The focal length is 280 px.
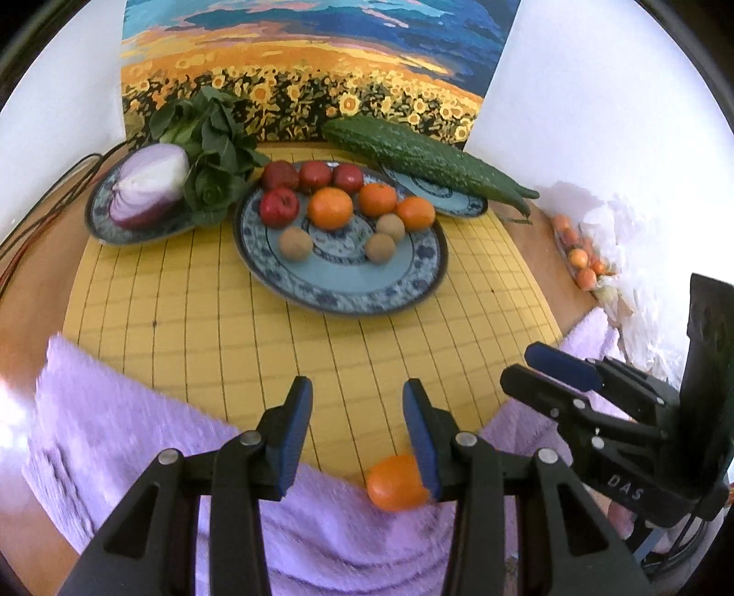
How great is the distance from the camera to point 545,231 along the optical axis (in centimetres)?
36.9

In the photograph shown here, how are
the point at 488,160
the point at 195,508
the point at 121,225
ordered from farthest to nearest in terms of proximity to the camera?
the point at 488,160
the point at 121,225
the point at 195,508

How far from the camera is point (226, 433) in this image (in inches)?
5.16

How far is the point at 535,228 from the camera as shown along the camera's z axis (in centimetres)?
35.9

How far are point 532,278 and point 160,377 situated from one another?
36.7cm

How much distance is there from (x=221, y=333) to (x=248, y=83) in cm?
27.1

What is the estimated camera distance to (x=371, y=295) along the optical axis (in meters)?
0.20

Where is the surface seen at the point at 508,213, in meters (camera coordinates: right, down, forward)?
(0.222, -0.144, 0.346)

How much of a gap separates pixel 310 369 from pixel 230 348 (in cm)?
5.2

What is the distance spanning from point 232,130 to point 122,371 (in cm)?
20.5

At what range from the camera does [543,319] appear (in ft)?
0.83

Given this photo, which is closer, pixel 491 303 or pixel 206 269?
pixel 206 269

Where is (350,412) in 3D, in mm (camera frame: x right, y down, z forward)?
(-3, 60, 162)

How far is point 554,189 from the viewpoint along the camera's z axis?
36.4cm

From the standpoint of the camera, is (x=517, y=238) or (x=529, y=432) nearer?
(x=529, y=432)

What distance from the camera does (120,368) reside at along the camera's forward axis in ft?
0.43

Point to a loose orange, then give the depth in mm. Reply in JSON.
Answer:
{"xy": [396, 482], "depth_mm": 122}

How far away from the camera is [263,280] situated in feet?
0.55
